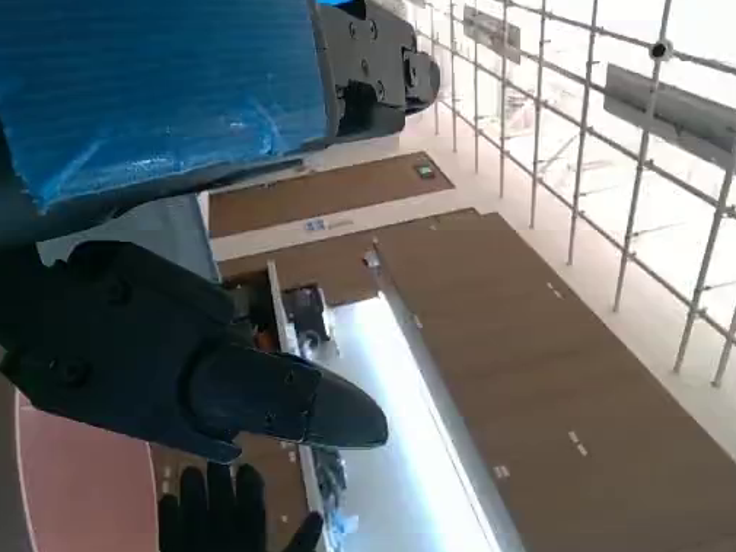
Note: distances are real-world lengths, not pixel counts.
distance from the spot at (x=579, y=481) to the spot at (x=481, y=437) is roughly 41.8 centimetres
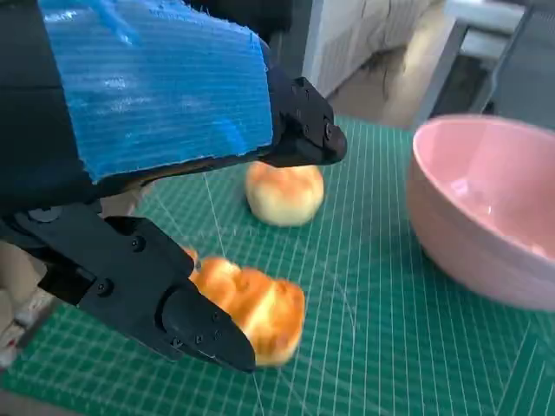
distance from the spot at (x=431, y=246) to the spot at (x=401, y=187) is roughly 13.8 centimetres
